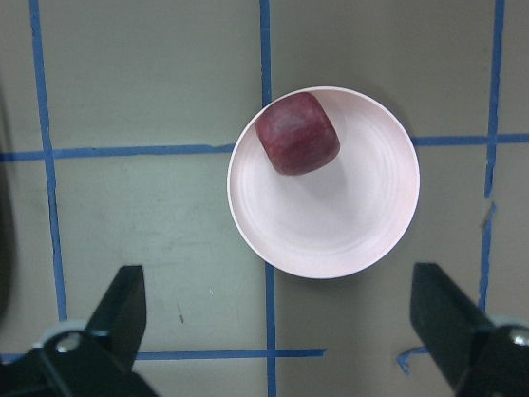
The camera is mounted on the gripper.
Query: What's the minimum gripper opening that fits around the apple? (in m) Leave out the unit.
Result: 0.065
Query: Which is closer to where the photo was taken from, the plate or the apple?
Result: apple
